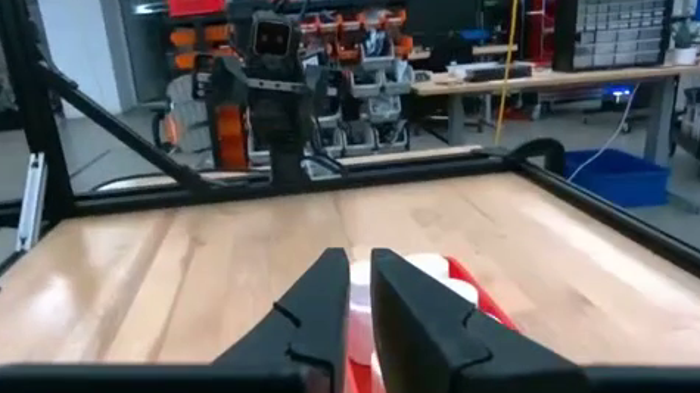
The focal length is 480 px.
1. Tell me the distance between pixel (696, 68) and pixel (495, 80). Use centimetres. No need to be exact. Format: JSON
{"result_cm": 93}
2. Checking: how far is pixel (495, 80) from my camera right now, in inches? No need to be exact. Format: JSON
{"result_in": 96}
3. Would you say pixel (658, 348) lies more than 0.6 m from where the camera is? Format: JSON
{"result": false}
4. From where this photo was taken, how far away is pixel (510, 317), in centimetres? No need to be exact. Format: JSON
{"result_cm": 43}
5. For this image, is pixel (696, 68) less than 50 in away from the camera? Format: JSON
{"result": false}
